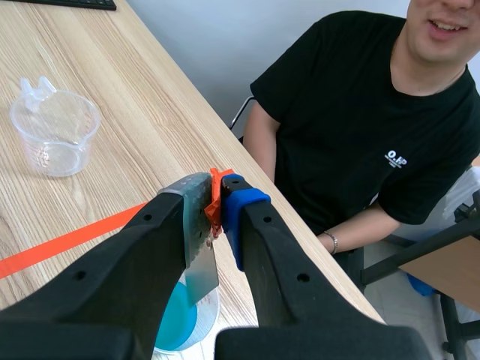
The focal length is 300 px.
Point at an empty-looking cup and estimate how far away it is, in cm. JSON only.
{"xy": [55, 121], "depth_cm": 40.3}
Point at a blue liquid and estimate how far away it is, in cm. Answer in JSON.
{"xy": [178, 320], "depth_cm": 34.4}
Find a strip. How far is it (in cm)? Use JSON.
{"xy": [19, 262], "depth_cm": 32.5}
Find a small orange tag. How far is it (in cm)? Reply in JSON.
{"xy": [212, 210], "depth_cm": 11.9}
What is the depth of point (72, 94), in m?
0.382
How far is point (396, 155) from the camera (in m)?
0.618
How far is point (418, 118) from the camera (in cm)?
57.8
